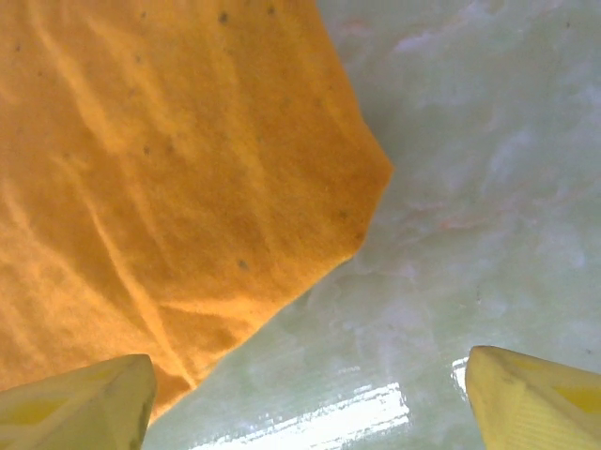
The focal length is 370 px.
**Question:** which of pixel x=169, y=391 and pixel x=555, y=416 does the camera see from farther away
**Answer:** Pixel x=169, y=391

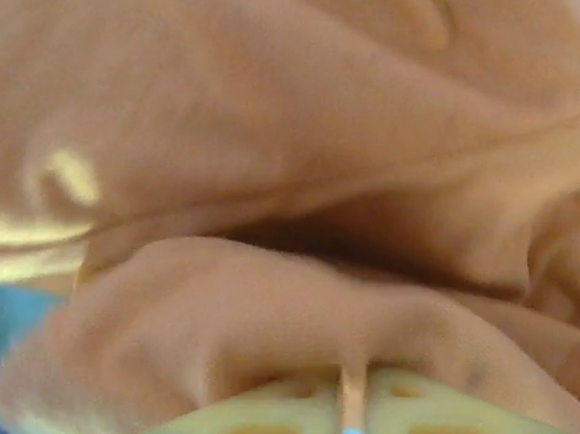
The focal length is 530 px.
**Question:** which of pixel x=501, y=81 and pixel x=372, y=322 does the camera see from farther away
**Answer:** Pixel x=501, y=81

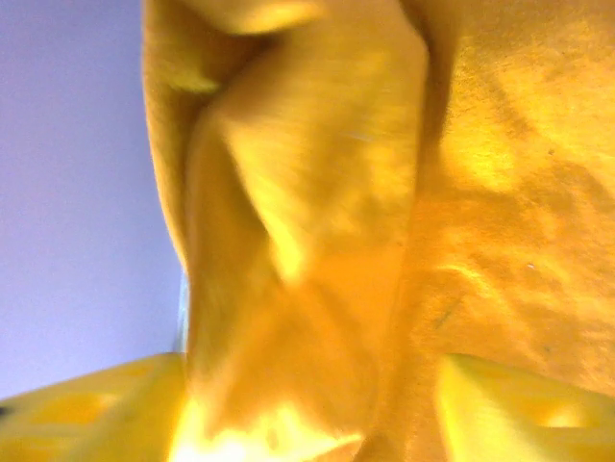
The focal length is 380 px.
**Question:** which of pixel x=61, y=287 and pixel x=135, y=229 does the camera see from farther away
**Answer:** Pixel x=135, y=229

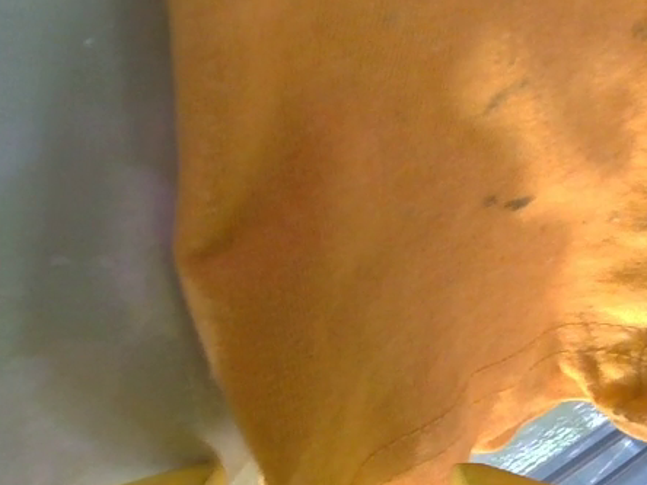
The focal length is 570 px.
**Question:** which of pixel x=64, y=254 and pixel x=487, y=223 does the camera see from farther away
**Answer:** Pixel x=487, y=223

